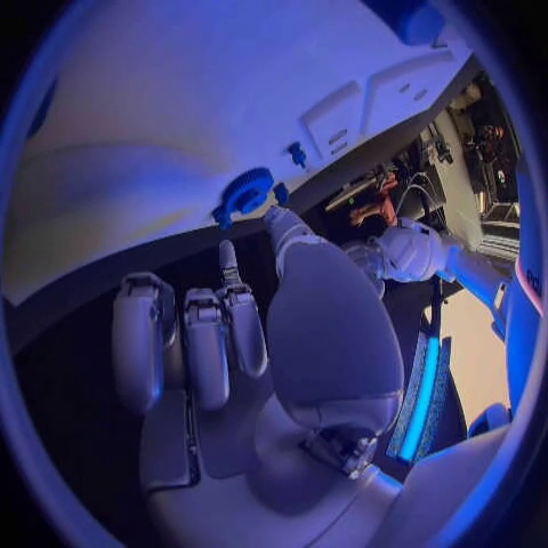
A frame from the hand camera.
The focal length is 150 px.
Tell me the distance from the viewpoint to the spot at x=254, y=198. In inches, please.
6 inches
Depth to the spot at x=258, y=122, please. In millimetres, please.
84 millimetres
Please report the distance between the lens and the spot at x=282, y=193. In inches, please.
8 inches
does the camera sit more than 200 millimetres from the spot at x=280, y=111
no
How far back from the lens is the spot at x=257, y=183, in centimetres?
14 centimetres
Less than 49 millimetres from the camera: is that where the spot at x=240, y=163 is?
no
